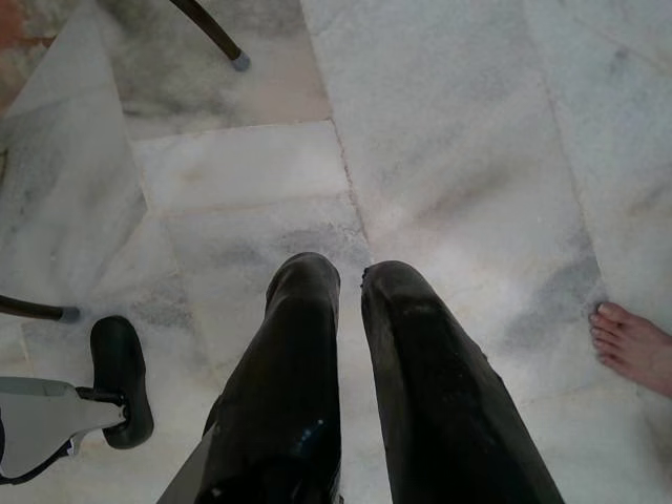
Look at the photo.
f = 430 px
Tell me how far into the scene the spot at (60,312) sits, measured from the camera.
Somewhere near 63.4 cm.
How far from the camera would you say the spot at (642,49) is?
Roughly 62.2 cm.
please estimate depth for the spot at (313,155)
Roughly 64.2 cm.
